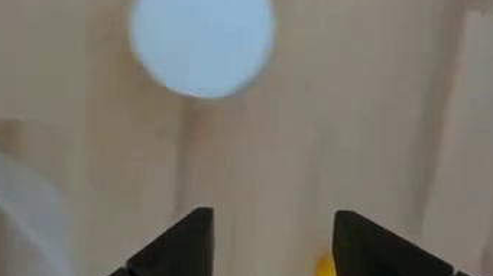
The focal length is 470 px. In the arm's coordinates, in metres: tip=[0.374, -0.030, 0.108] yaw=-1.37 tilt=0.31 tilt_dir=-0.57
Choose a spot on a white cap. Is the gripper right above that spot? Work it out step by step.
White cap: pixel (204, 23)
Spot straight below the gripper: (207, 163)
Offset right in the image ≈ -0.010 m
Offset up in the image ≈ 0.055 m
Image right, in the arm's axes = (cos(yaw), sin(yaw)) = (cos(-1.37), sin(-1.37)) = (0.199, -0.980)
Image up, in the arm's axes = (-sin(yaw), cos(yaw)) = (0.980, 0.199)
Move = offset right · image right + offset up · image up = -0.010 · (0.199, -0.980) + 0.055 · (0.980, 0.199) = (0.052, 0.021) m
Target = tip + move = (0.374, -0.030) + (0.052, 0.021) = (0.426, -0.009) m
Length of the move = √(0.052² + 0.021²) = 0.056 m
Lined up (within 0.02 m)? 0.056 ≥ 0.02, so no
